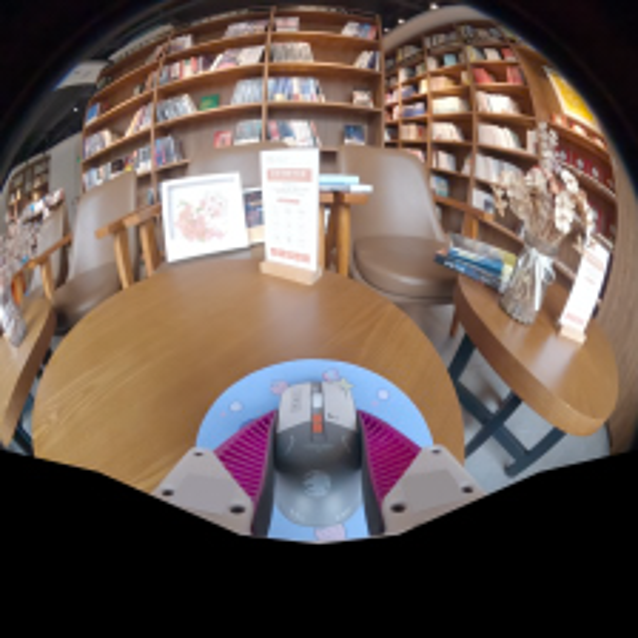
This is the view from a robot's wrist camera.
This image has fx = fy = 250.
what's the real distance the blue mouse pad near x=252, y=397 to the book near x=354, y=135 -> 2002 mm.
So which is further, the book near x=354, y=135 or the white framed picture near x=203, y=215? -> The book.
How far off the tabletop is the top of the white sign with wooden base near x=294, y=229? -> 204 mm.
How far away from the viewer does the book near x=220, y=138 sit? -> 1442 mm.
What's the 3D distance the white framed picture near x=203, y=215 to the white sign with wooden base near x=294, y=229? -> 533 mm.
